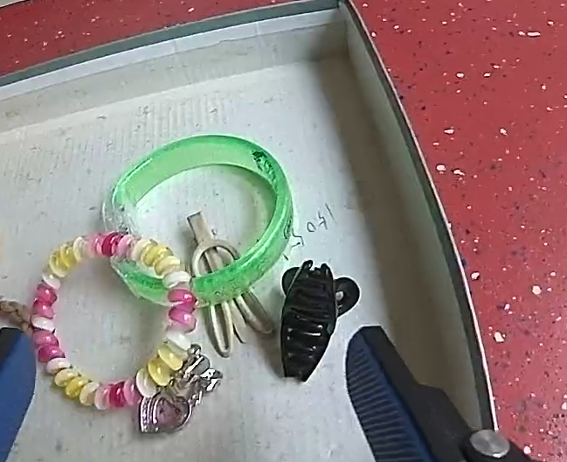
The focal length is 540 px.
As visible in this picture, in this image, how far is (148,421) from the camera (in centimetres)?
16.9

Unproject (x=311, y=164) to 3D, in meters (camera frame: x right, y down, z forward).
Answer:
(0.012, -0.027, 0.222)

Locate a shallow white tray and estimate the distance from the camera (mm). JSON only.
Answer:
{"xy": [404, 148], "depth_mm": 190}

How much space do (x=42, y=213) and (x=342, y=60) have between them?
0.528 ft

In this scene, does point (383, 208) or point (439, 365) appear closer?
point (439, 365)

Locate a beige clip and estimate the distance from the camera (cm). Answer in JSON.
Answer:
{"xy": [231, 311], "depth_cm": 18.7}

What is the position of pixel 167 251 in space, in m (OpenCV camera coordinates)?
(-0.038, 0.007, 0.175)

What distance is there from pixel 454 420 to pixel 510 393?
97mm

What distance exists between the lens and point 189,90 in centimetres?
25.8

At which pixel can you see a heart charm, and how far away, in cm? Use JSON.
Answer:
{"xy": [164, 410], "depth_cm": 16.9}

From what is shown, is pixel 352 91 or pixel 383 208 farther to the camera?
pixel 352 91

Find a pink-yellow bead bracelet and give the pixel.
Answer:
(44, 301)

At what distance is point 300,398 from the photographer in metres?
0.172

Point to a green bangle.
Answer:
[280, 220]

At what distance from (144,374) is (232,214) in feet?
0.248

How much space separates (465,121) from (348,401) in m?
0.133

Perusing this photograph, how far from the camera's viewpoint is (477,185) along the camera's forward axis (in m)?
0.211

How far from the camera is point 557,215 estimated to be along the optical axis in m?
0.198

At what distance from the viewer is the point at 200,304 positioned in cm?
18.4

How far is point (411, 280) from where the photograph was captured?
0.187 meters

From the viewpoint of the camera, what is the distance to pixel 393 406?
9.1 cm

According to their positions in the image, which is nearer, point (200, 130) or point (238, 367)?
point (238, 367)
